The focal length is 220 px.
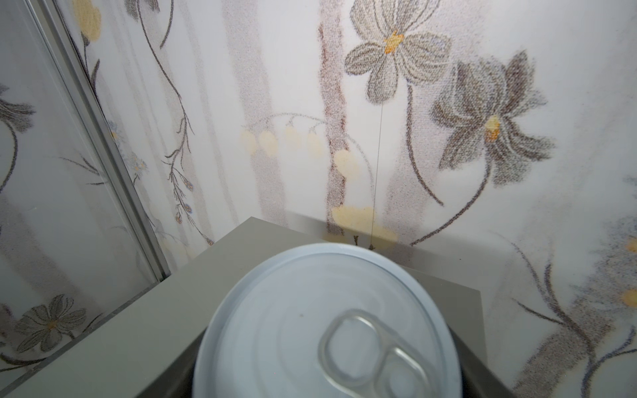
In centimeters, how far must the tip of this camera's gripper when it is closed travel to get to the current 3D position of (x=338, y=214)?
21.3

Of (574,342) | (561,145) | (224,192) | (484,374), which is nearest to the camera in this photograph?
(484,374)

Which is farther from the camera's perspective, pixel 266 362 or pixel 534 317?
pixel 534 317

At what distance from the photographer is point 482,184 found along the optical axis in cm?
21.3

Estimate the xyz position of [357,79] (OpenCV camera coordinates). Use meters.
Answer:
(0.031, -0.106, 0.228)

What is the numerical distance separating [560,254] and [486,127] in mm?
130

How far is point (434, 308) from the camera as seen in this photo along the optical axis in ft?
0.25

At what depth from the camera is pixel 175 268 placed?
0.64 m

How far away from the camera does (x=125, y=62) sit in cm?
38.1

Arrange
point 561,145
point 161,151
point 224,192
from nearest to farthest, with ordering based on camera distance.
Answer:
point 561,145 → point 224,192 → point 161,151

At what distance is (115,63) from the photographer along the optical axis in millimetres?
393

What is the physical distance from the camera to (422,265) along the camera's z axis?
0.28 metres

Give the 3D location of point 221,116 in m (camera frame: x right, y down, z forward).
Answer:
(-0.157, -0.104, 0.334)

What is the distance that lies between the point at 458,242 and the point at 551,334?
5.02 inches

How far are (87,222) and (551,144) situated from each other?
0.80 meters

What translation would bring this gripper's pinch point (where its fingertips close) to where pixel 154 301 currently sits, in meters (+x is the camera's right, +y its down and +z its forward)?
(-0.117, 0.020, 0.058)

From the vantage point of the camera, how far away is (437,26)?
18.4cm

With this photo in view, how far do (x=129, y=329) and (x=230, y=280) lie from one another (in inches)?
2.33

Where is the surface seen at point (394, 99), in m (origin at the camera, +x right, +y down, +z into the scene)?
(0.066, -0.083, 0.220)

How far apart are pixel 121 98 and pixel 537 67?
0.61 metres

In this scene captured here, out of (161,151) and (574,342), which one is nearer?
(574,342)

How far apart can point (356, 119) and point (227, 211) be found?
0.30 meters

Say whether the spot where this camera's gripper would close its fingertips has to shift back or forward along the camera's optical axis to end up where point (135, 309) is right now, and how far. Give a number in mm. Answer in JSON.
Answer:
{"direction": "forward", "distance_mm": 53}

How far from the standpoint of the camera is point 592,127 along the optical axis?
0.17m

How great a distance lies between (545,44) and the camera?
0.525 feet

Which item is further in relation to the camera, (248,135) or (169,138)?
(169,138)

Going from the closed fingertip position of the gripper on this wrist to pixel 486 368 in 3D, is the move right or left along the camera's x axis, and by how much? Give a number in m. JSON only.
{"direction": "right", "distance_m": 0.044}
